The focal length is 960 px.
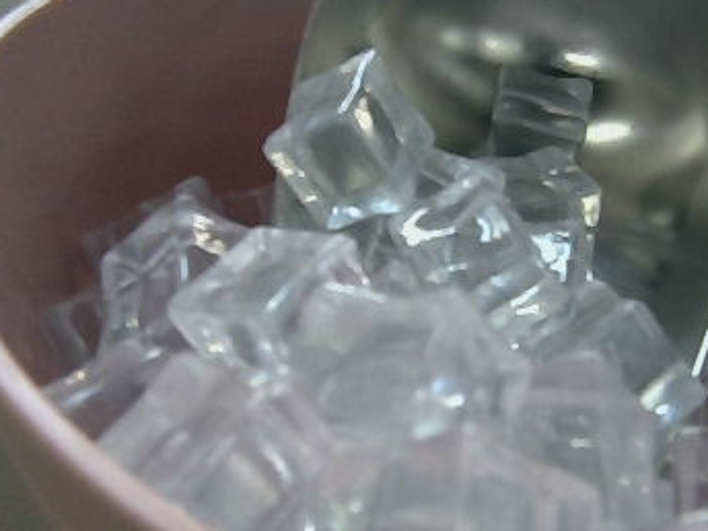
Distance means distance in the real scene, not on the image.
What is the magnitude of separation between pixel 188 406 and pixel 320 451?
0.068 ft

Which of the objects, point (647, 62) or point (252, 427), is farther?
point (647, 62)

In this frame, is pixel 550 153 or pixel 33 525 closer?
pixel 550 153

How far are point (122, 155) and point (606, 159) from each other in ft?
0.34

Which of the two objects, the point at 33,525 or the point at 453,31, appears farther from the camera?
the point at 33,525

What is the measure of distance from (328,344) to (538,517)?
41 millimetres

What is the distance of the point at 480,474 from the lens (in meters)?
0.13

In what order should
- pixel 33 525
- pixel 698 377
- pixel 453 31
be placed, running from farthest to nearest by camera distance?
pixel 33 525, pixel 453 31, pixel 698 377

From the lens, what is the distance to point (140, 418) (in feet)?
0.47

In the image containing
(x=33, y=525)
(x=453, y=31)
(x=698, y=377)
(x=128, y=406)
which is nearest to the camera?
(x=128, y=406)

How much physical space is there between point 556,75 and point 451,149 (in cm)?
2.7

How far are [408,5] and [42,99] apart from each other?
0.07 metres

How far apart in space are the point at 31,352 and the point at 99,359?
23 millimetres

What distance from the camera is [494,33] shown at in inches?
8.05

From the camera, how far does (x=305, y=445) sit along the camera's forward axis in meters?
0.14

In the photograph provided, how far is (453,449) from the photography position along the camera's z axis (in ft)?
0.44

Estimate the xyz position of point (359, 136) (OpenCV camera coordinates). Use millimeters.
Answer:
(1, -24, 180)

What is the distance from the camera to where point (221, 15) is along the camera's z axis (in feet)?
0.71

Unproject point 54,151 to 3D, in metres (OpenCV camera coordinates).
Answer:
(-0.058, -0.022, 0.194)

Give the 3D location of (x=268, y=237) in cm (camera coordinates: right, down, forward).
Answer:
(-1.4, -0.5, 16.2)

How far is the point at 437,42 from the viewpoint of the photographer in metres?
0.20

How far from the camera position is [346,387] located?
14.3 cm

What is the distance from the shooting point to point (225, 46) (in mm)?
220
